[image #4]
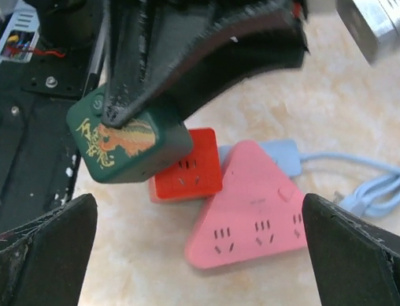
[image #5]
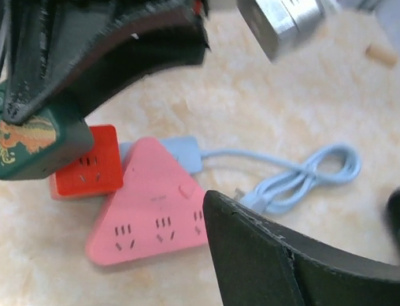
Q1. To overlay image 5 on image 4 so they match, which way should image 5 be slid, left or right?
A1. right

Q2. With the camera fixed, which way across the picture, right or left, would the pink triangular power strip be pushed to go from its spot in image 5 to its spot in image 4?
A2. right

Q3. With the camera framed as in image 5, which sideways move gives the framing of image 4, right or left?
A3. left

